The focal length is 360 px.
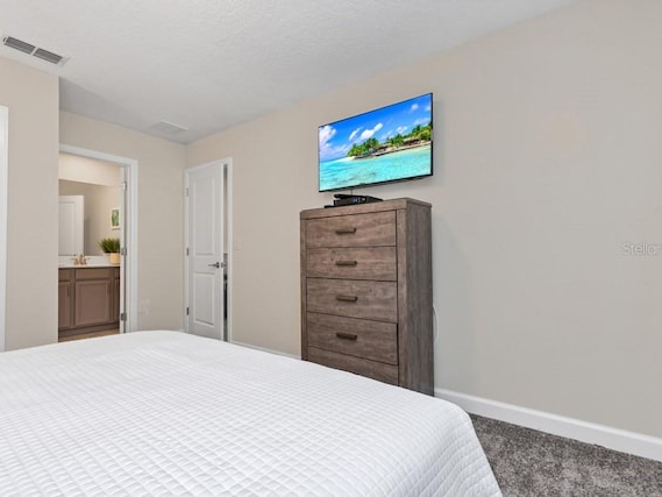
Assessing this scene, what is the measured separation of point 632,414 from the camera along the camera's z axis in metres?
1.89

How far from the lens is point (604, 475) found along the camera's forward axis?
5.48 feet

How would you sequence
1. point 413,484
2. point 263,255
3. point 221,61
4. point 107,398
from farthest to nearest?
point 263,255 > point 221,61 > point 107,398 > point 413,484

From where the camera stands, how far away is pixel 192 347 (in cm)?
142

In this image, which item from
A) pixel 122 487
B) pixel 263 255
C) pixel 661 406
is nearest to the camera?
pixel 122 487

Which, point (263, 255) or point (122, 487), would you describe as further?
point (263, 255)

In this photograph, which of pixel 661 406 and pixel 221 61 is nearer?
pixel 661 406

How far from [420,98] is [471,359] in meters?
1.77

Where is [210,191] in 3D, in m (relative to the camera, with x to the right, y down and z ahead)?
(-1.40, -0.66, 4.11)

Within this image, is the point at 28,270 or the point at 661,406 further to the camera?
the point at 28,270

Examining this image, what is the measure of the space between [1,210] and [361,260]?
8.36 feet

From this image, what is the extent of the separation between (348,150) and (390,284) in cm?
122

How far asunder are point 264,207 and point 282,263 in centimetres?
61

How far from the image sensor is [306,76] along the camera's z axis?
2.81 metres

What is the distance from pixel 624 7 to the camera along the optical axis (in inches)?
75.7

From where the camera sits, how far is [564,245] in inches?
81.9

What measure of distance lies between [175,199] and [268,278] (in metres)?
1.74

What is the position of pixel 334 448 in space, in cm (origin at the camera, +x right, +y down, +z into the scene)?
(1, 37, 66)

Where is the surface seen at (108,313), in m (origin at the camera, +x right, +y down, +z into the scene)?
(-2.97, 0.87, 4.72)

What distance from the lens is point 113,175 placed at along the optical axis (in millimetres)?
5246

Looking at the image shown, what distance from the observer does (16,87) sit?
2.55 m

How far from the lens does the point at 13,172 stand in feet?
8.30

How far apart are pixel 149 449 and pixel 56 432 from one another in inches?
9.0
